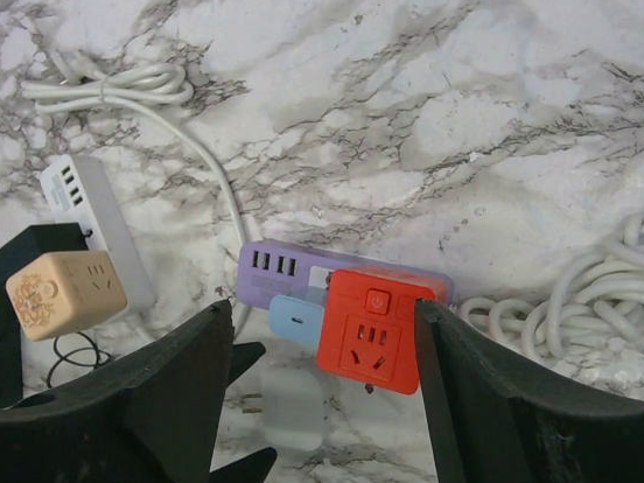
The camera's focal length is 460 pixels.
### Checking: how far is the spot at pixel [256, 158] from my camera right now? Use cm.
Looks like 38.0 centimeters.

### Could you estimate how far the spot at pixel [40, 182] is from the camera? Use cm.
Estimated at 48.9 centimeters.

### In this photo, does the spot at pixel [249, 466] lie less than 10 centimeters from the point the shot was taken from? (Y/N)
N

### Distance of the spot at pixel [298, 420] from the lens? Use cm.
I'd estimate 37.6 centimeters.

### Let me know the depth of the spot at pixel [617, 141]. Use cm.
Roughly 27.3 centimeters.

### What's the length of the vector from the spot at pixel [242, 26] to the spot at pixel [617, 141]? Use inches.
Roughly 11.5 inches in a straight line.

